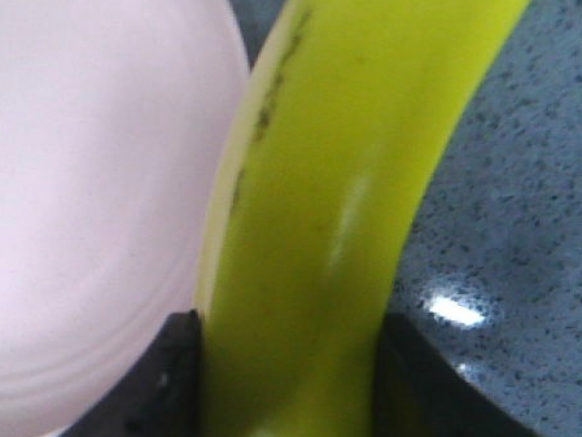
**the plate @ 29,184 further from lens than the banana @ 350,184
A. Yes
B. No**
A

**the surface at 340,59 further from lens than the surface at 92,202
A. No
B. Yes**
A

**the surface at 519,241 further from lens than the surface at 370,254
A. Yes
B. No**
A

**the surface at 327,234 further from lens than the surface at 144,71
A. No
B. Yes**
A

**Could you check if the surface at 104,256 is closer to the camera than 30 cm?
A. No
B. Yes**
B

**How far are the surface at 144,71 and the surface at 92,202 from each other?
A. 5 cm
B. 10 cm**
A

